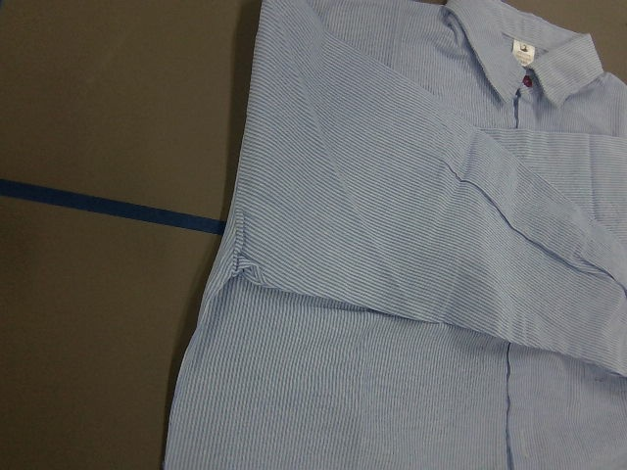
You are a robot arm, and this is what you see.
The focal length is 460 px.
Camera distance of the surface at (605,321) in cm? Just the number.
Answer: 41.7
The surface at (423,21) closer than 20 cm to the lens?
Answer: nope
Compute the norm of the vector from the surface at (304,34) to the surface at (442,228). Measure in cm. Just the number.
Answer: 19.0
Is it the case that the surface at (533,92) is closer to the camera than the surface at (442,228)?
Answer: nope
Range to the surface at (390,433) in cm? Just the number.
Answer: 32.7
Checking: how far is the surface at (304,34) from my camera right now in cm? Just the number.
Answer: 36.0
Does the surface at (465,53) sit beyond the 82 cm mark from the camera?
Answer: nope
